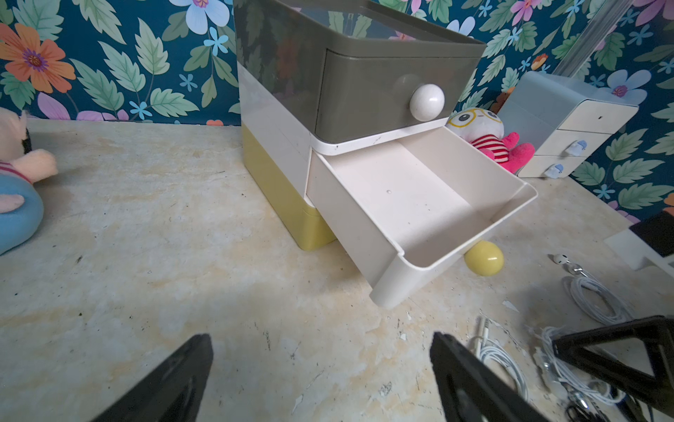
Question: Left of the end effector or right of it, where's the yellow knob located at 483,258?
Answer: Right

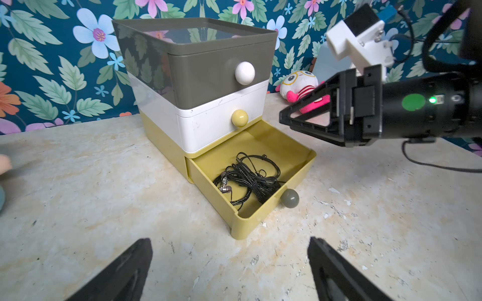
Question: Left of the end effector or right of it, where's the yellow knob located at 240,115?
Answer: Right

